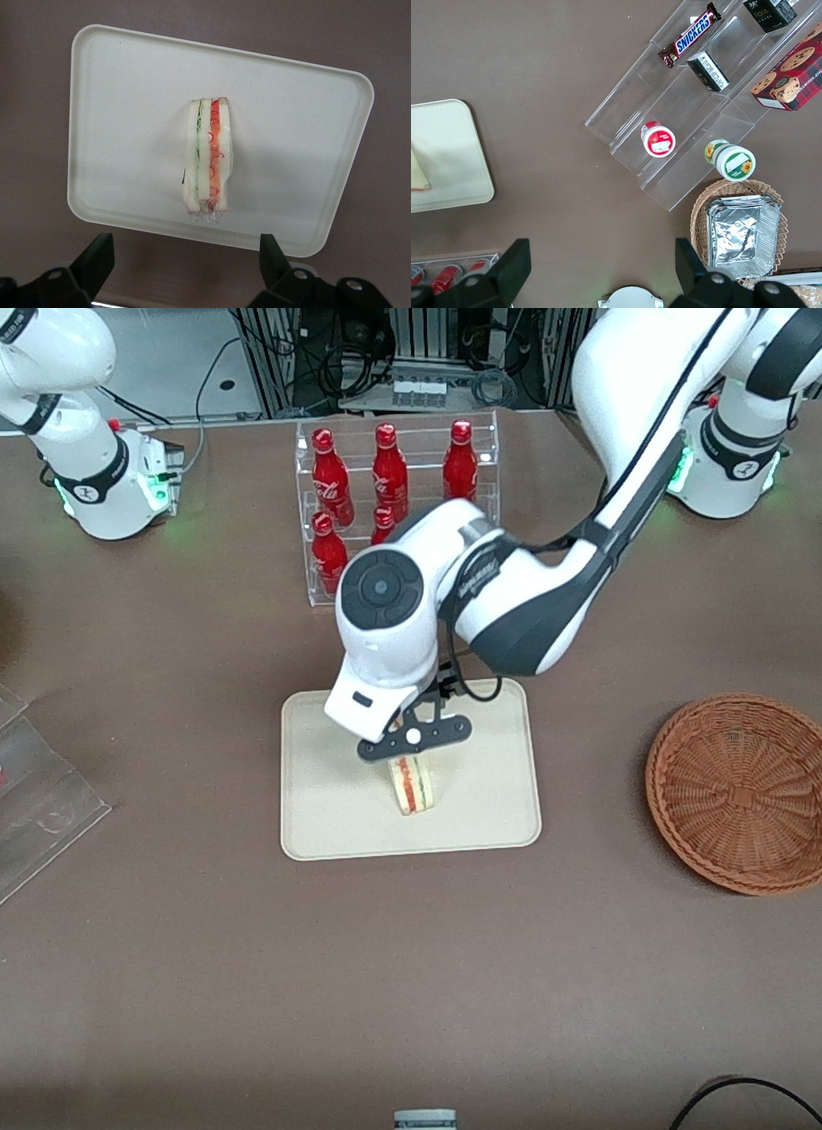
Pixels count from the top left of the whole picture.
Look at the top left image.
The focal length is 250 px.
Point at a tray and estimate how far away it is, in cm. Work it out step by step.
Pixel: (115, 115)
Opposite edges: (69, 118), (350, 169)
Apparent size = √((350 - 69)² + (169 - 118)²) = 286 px
Real size ≈ 38.5 cm
Depth = focal length · real size / apparent size = 250 · 38.5 / 286 = 33.7 cm
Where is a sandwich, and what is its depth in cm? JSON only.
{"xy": [207, 156], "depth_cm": 26.3}
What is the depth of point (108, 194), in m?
0.36
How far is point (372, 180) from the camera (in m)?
0.34
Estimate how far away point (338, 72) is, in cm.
30.7
